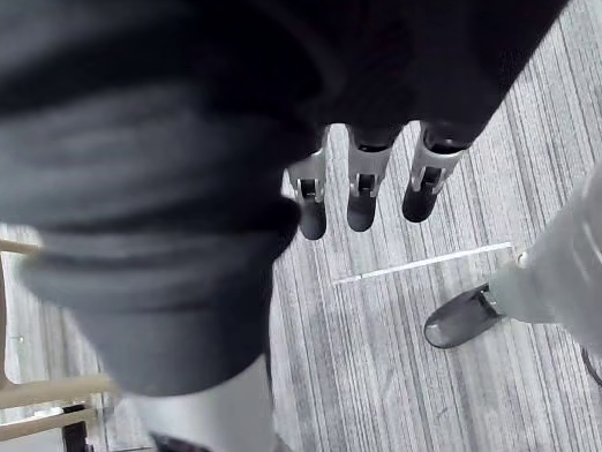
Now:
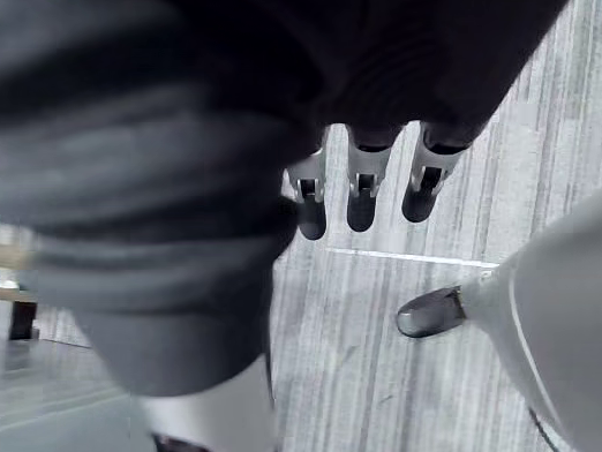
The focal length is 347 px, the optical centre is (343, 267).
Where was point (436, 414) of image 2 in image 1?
[498, 414]
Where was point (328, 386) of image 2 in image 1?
[379, 418]
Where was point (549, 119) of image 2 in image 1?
hidden
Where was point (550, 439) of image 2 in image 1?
out of view
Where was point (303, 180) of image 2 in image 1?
on the gripper
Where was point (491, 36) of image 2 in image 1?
on the gripper
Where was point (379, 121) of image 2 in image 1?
on the gripper
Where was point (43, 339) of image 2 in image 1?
out of view
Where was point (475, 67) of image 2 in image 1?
on the gripper
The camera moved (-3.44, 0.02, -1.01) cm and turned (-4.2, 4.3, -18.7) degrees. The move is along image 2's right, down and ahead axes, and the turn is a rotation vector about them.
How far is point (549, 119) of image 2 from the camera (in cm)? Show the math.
Match in image 1: hidden, so can't triangulate
Estimated depth ≈ 55.4 cm
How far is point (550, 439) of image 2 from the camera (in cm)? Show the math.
Match in image 1: out of view, so can't triangulate
Estimated depth ≈ 54.6 cm
